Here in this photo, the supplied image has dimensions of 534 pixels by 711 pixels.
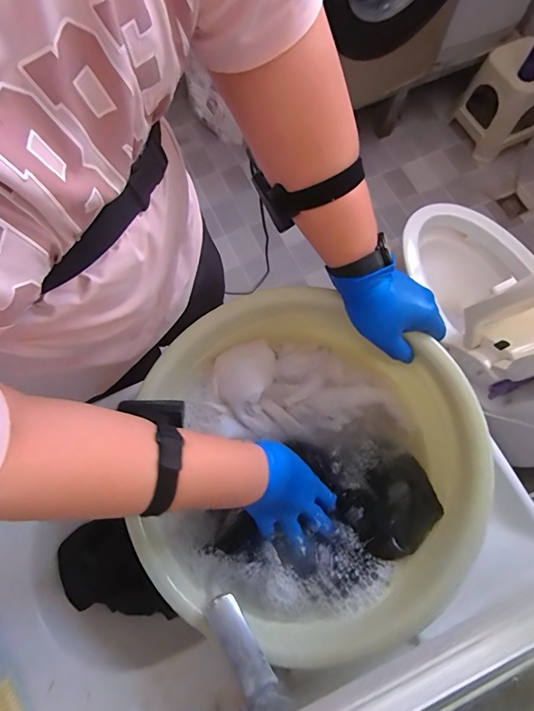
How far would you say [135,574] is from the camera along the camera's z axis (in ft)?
2.142

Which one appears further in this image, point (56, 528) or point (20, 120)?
point (56, 528)

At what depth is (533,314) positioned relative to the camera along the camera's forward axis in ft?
3.718

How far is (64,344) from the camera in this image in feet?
1.326

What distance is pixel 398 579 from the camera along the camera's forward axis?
1.658 ft

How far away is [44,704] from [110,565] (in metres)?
0.176

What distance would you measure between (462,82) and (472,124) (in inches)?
6.60

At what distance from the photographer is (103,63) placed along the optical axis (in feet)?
0.790

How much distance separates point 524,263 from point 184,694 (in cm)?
128.7

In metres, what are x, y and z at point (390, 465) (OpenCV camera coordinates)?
(0.166, 0.148, 0.565)

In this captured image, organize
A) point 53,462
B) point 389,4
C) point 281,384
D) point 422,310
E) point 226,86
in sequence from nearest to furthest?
point 53,462 → point 226,86 → point 422,310 → point 281,384 → point 389,4

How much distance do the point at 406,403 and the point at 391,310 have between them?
169 millimetres

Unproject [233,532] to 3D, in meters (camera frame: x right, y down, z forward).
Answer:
(-0.043, 0.222, 0.518)

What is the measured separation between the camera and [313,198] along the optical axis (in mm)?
414

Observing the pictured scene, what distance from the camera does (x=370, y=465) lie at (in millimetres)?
555

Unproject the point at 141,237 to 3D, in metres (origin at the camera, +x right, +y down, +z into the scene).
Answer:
(-0.115, -0.108, 0.378)

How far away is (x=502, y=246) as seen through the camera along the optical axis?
4.080 ft

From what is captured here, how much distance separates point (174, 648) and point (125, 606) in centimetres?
9.7

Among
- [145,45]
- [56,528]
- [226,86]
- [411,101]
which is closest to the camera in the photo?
[145,45]

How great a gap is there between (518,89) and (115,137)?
1.889 meters

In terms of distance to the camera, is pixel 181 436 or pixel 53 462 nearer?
pixel 53 462

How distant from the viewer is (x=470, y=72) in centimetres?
171.7

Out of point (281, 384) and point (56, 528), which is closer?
point (281, 384)
